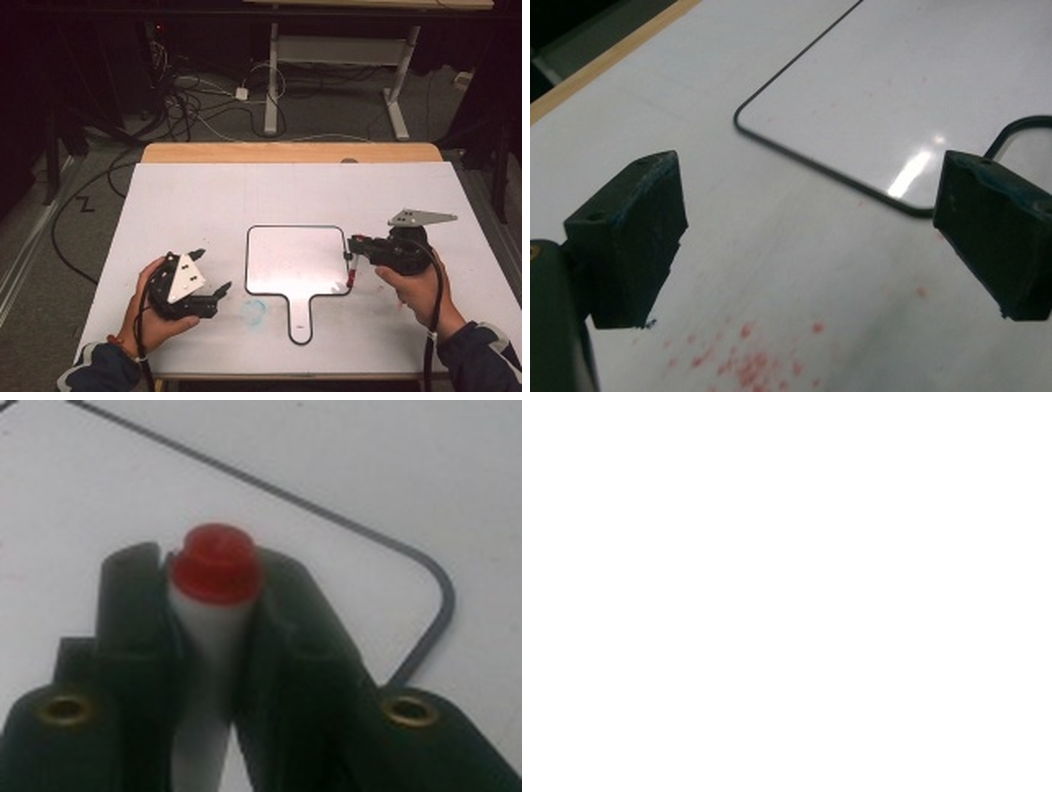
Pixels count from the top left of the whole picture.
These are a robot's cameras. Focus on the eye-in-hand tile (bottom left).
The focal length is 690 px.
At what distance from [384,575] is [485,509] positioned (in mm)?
46

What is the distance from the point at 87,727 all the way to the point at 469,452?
0.713 feet

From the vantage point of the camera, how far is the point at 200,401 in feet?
0.930

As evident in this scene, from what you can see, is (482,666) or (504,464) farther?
(504,464)

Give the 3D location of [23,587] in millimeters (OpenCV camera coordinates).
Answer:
(-81, -3, 225)

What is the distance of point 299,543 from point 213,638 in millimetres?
142

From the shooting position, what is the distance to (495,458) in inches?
9.94

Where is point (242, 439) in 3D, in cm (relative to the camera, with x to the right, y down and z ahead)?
(-0.8, -6.1, 26.8)

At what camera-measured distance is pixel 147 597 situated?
0.090 metres

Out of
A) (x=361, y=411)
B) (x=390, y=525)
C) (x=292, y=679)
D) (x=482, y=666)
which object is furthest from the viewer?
(x=361, y=411)

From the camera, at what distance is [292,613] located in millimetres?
87

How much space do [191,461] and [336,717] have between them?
19.2 centimetres

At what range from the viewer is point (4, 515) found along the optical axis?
246 mm

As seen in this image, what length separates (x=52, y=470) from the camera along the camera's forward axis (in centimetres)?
25.9

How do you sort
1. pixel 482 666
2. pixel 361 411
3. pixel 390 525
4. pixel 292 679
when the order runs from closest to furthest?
pixel 292 679 < pixel 482 666 < pixel 390 525 < pixel 361 411

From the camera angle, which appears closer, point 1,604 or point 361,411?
point 1,604

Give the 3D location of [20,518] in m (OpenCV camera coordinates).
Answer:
(-0.089, -0.029, 0.245)

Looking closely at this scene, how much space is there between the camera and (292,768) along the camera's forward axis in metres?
0.080

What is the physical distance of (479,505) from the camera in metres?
0.241

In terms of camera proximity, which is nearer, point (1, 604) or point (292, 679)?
point (292, 679)

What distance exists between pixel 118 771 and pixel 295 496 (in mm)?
186

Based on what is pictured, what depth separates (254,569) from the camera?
0.298ft

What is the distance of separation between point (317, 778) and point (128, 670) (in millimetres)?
25
